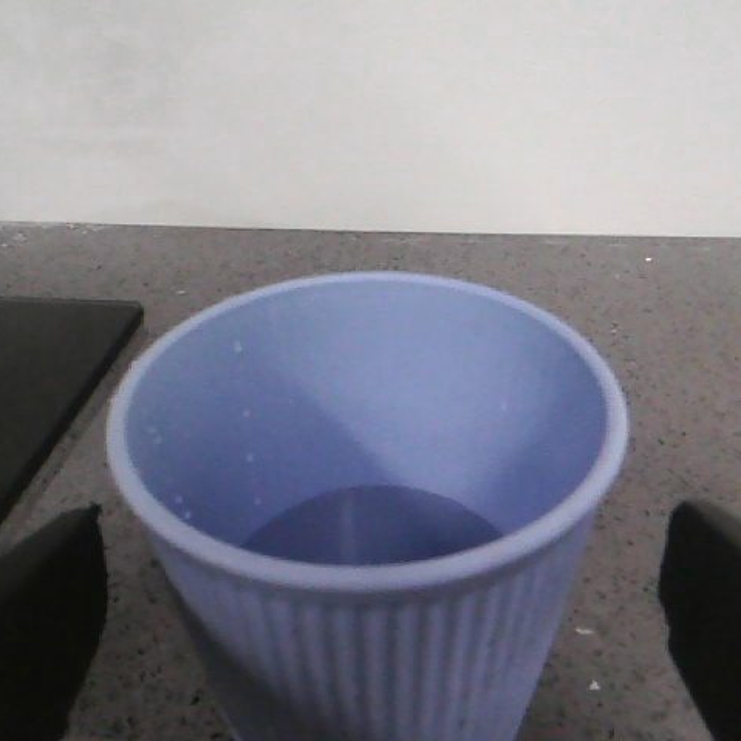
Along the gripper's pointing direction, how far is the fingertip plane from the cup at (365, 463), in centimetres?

The remaining forward travel before the fingers are even with the cup at (365, 463) is 5.0 cm.

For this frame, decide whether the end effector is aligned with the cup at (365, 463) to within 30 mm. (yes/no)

yes

